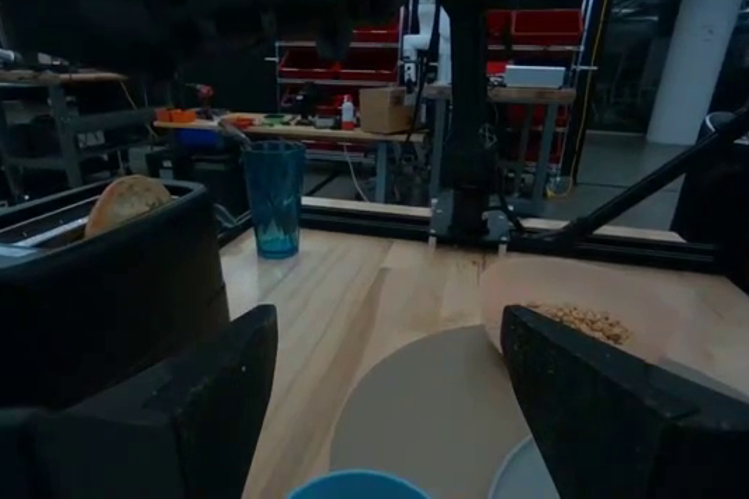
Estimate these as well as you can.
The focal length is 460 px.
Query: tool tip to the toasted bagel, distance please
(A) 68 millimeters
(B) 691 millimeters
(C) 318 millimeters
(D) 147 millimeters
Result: C
